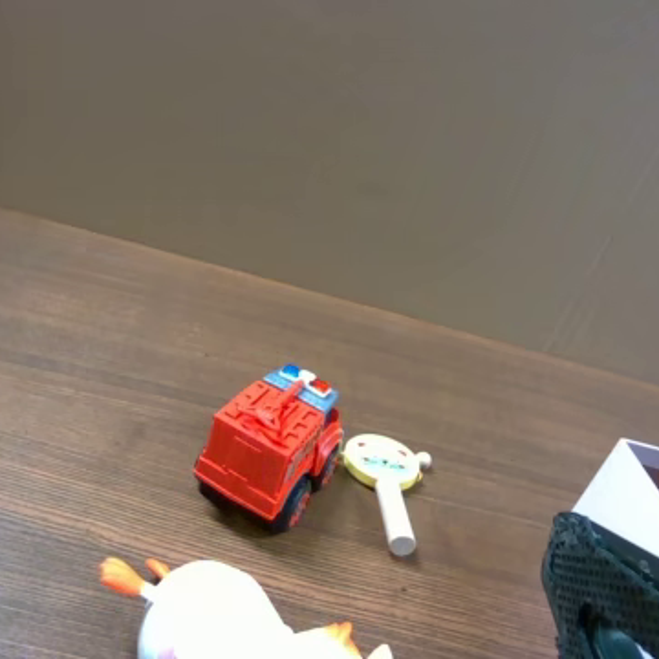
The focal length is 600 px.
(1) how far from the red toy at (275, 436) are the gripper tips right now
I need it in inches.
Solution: 8.0 in
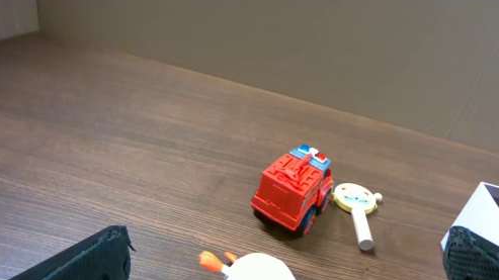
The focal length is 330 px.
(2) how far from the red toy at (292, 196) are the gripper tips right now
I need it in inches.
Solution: 8.0 in
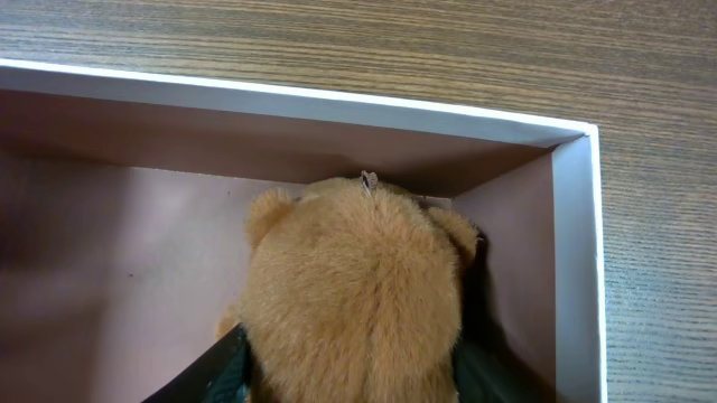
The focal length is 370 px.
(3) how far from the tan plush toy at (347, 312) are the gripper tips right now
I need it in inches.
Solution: 0.8 in
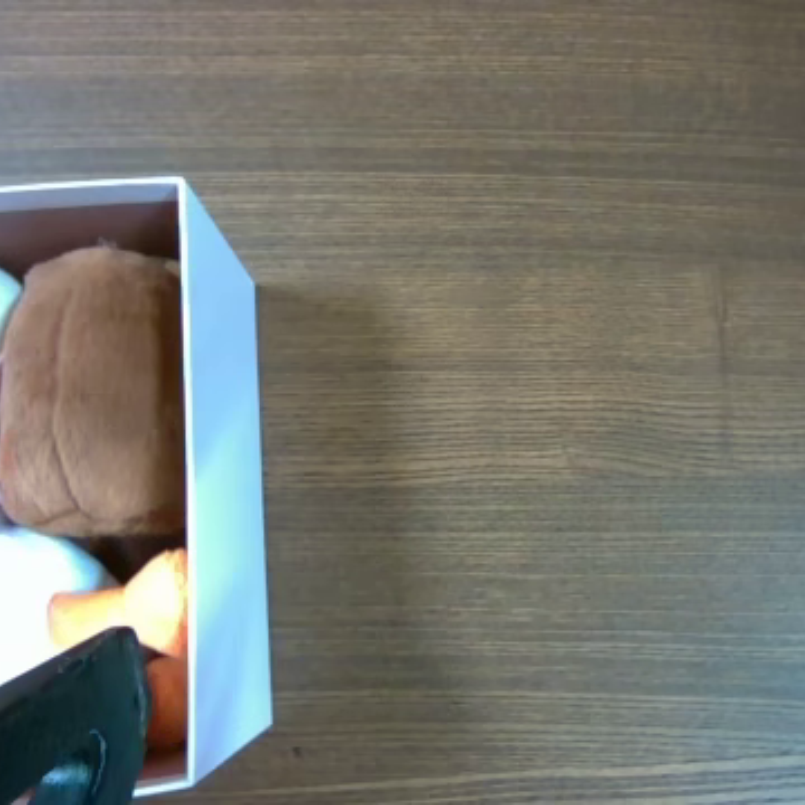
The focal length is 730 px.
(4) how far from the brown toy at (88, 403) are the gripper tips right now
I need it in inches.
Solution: 7.7 in
